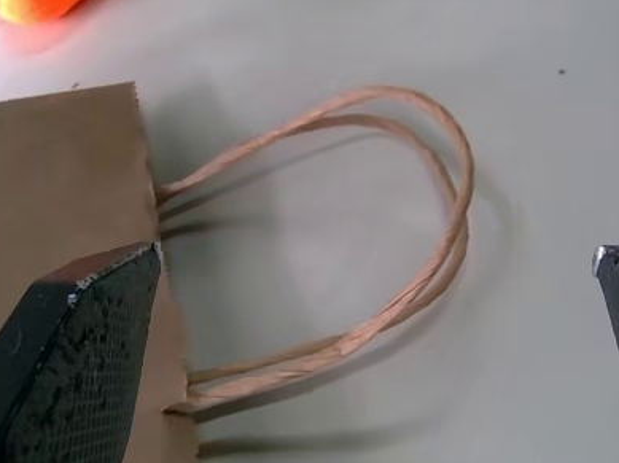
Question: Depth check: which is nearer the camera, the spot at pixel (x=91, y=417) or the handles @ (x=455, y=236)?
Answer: Measured from the camera, the closer of the spot at pixel (x=91, y=417) and the handles @ (x=455, y=236) is the spot at pixel (x=91, y=417).

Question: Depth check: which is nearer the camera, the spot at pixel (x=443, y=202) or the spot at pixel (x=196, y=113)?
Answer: Measured from the camera, the closer of the spot at pixel (x=443, y=202) and the spot at pixel (x=196, y=113) is the spot at pixel (x=443, y=202).

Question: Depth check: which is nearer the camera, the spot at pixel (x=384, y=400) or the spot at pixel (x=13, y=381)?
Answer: Measured from the camera, the closer of the spot at pixel (x=384, y=400) and the spot at pixel (x=13, y=381) is the spot at pixel (x=13, y=381).

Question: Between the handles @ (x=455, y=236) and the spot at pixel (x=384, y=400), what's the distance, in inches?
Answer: In the real scene, the handles @ (x=455, y=236) and the spot at pixel (x=384, y=400) are separated by 2.0 inches, point to point.

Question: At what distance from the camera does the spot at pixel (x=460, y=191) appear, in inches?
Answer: The distance between the lens and the spot at pixel (x=460, y=191) is 7.2 inches.

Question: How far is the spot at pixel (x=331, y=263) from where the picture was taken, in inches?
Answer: The spot at pixel (x=331, y=263) is at a depth of 7.3 inches.

